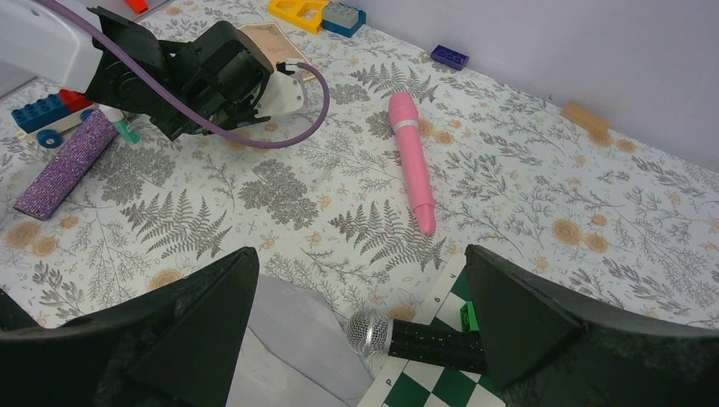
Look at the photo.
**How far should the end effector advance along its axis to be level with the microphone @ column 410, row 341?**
5.7 centimetres or so.

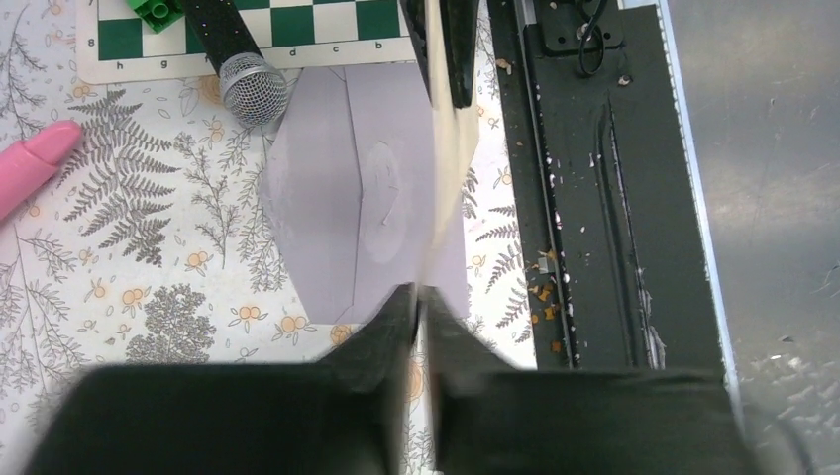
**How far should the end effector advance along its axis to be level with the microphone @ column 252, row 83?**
21.0 centimetres or so.

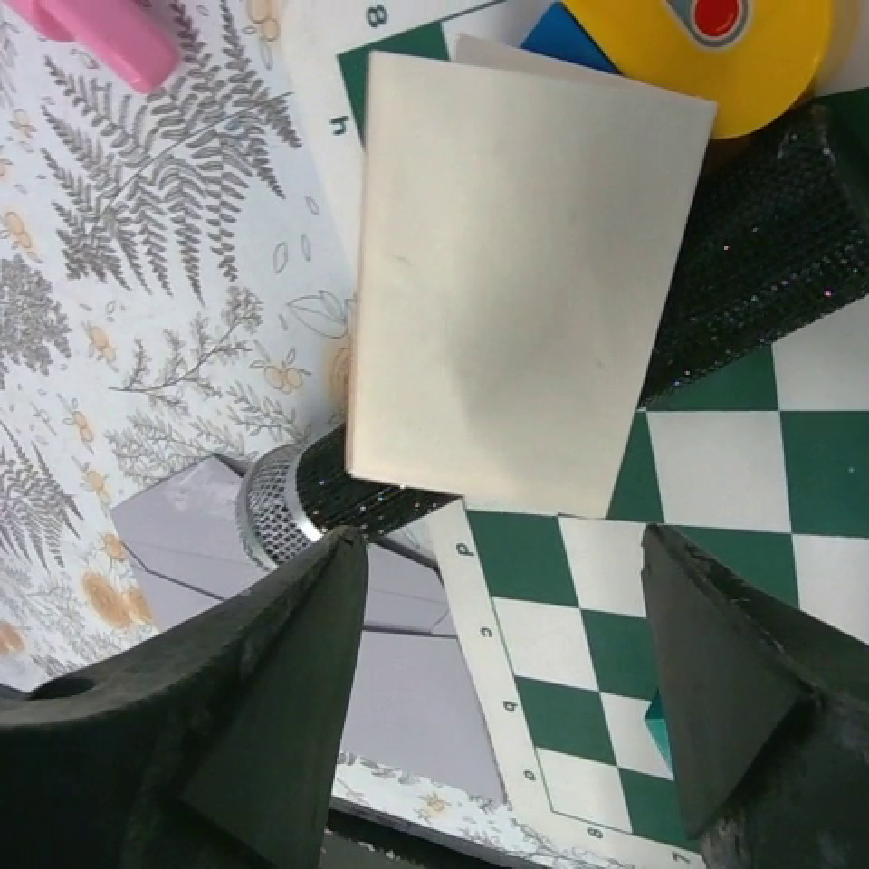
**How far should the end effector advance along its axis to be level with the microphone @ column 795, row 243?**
4.2 centimetres or so.

